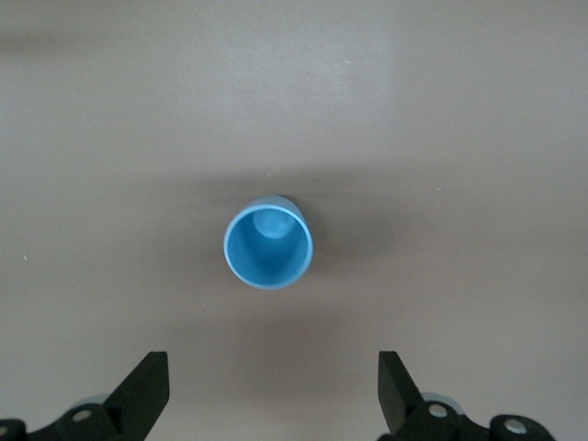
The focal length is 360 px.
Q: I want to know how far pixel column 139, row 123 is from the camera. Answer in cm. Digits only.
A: 38.3
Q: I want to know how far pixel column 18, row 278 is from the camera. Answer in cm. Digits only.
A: 43.2
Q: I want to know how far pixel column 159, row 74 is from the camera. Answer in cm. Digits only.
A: 36.9
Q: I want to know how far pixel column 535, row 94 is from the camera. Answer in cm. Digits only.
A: 38.2
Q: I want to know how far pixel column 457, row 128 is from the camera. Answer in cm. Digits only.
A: 39.1
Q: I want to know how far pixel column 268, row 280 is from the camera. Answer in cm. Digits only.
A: 34.0
